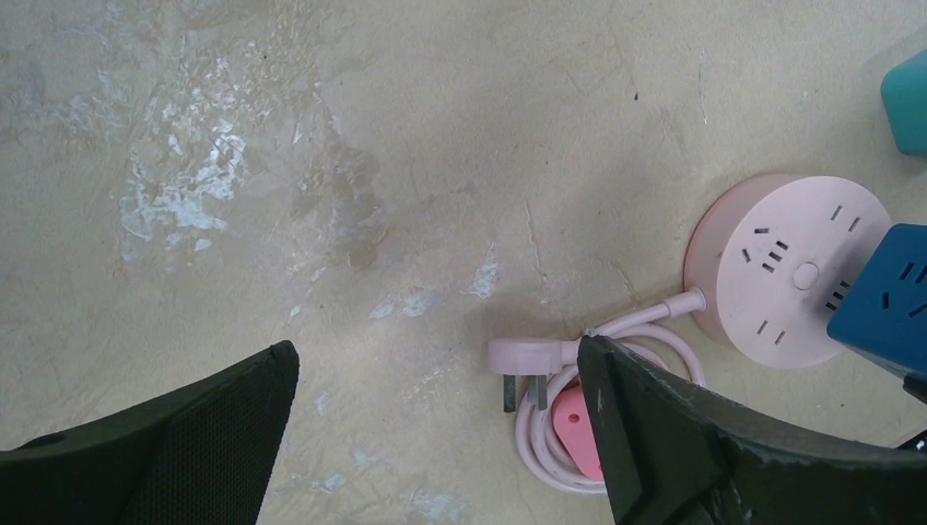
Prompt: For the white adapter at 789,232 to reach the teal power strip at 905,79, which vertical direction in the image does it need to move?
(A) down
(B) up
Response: B

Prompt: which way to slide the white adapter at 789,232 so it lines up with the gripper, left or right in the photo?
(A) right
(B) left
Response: B

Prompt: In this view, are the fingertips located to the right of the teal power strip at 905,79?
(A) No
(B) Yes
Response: A

